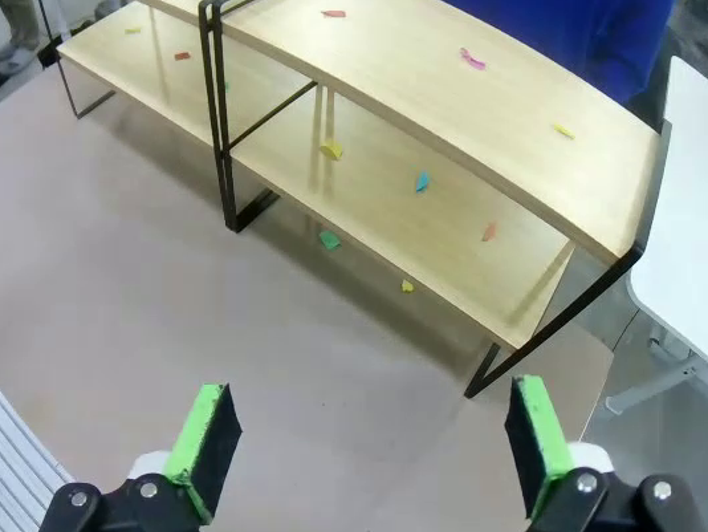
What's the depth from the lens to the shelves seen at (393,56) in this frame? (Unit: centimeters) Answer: It's about 38.6 cm away.
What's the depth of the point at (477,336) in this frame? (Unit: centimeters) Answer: It's about 64.6 cm away.
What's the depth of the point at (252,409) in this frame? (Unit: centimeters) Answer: It's about 55.6 cm away.
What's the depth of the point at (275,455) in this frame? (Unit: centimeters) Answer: It's about 53.2 cm away.
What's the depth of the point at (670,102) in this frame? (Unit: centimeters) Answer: It's about 97.7 cm away.
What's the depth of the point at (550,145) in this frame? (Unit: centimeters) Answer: It's about 35.8 cm away.
